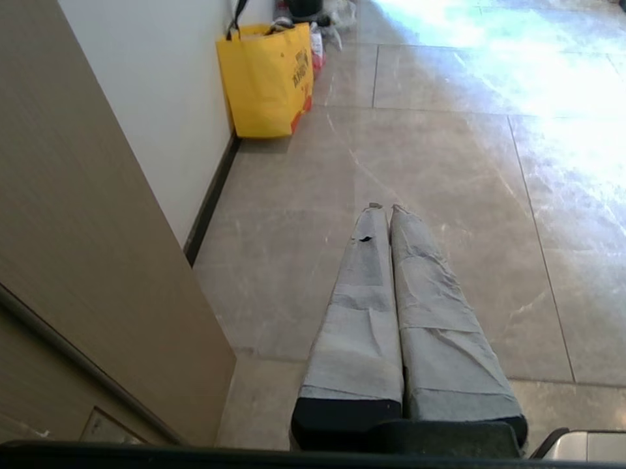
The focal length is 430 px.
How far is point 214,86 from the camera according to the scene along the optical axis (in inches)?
40.83

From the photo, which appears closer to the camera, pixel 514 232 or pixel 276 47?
pixel 514 232

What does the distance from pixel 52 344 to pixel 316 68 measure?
1.229 metres

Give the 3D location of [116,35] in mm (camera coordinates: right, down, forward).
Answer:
(-294, -299, 662)

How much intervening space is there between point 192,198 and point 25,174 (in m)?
0.660

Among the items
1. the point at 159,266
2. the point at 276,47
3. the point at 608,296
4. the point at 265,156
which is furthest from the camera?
the point at 265,156

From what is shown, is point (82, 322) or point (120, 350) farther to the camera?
point (120, 350)

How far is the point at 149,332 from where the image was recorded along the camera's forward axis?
0.465 meters

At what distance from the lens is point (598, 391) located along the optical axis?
694mm

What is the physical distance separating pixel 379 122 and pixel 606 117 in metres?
0.684

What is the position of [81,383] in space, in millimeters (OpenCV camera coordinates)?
(-199, 129, 377)

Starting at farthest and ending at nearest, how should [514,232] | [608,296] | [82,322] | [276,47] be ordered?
[276,47] → [514,232] → [608,296] → [82,322]

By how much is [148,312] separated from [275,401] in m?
0.357

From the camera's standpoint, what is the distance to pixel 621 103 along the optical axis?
4.084 feet

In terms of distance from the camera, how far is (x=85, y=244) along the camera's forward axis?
359 mm

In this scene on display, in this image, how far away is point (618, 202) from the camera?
38.44 inches

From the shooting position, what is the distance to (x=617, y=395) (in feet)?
2.252

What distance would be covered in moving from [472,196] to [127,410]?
34.03 inches

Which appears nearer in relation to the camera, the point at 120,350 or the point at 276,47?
the point at 120,350

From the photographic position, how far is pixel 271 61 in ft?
3.397

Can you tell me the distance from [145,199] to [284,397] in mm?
445

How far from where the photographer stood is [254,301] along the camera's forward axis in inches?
34.18

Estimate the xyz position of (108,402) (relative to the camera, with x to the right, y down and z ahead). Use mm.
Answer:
(-194, 160, 415)
